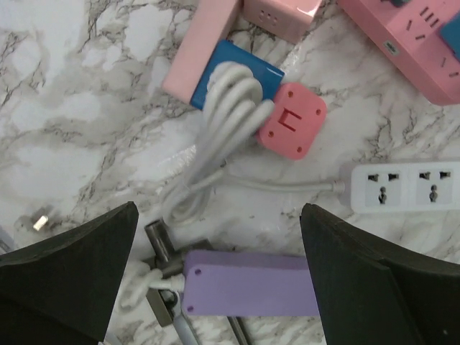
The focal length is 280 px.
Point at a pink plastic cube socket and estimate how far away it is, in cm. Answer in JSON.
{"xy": [288, 133], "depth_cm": 26.6}
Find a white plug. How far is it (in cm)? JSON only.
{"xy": [422, 186], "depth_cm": 26.9}
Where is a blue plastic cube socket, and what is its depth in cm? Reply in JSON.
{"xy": [266, 73], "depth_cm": 22.7}
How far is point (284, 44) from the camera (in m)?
0.279
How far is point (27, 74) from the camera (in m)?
0.287
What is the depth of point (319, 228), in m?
0.118
